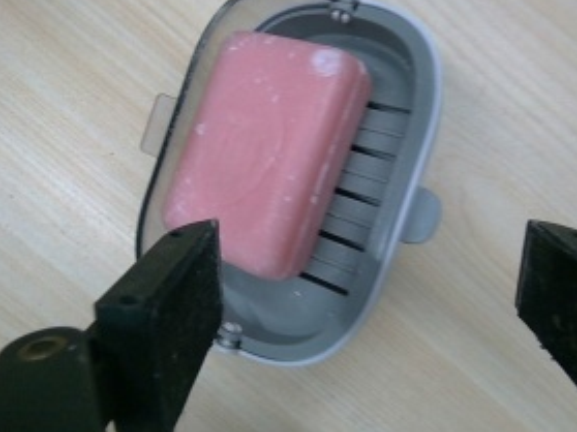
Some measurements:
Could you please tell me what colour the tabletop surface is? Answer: The surface is a light beige wood colour.
Would you say the spot at 67,242 lies more than 20 inches from where the camera is? Answer: No
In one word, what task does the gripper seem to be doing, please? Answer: Grasping
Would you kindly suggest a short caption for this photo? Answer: Soap bar in an open dish
In terms of distance from the camera, does the spot at 125,79 exceed the spot at 354,75? Answer: Yes
Of the pink soap bar at 267,149 and the spot at 116,91, which is a longer way from the camera? Answer: The spot at 116,91
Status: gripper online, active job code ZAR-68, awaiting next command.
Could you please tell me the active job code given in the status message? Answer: The active job code is ZAR-68.
